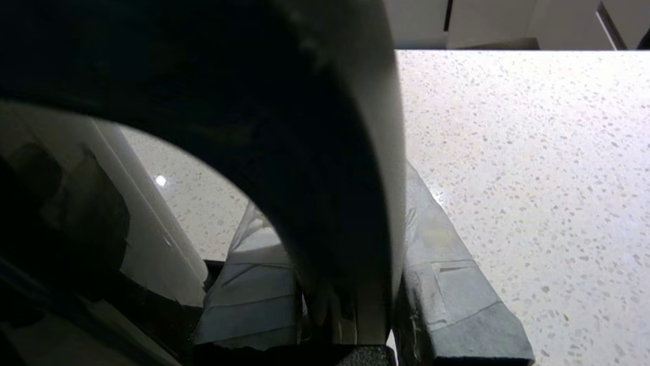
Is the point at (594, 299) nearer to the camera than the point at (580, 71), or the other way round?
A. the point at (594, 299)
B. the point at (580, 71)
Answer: A. the point at (594, 299)
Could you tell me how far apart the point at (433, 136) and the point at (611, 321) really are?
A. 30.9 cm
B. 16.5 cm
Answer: B. 16.5 cm
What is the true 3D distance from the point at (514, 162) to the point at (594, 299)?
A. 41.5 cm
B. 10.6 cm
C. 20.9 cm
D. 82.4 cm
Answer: B. 10.6 cm
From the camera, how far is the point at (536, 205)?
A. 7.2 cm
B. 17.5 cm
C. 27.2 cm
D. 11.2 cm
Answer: C. 27.2 cm
